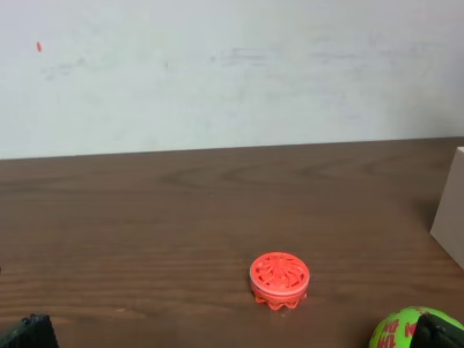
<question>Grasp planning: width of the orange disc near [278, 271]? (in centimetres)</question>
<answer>Best guess: 4.9 cm.</answer>
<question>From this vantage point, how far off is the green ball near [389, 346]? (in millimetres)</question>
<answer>Estimated at 232 mm.</answer>
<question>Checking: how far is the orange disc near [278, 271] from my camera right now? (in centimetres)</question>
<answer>About 33.3 cm.</answer>
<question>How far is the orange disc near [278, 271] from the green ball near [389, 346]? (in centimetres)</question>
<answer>It comes to 11.9 cm.</answer>
